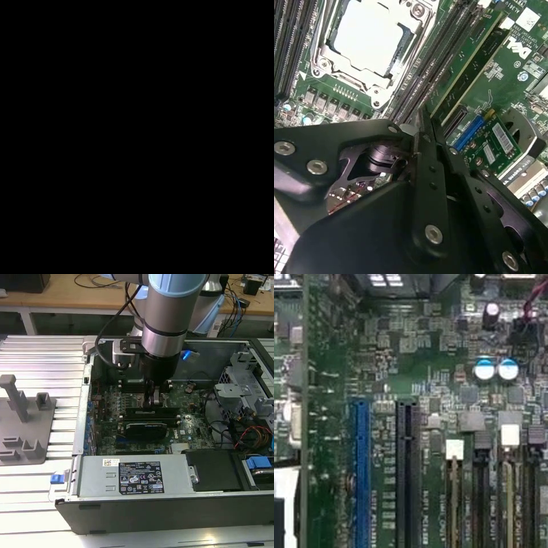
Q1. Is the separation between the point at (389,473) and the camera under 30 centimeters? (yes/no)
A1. yes

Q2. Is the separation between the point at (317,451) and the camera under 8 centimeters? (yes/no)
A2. no

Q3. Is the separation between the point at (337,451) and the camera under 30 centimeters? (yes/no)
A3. yes

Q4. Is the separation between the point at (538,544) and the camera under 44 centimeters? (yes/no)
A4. yes

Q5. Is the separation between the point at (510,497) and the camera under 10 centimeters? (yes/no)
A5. no

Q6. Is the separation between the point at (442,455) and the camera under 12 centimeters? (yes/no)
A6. no

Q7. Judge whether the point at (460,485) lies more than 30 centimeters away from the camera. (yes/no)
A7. no

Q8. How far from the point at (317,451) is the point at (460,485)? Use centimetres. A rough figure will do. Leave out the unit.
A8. 7

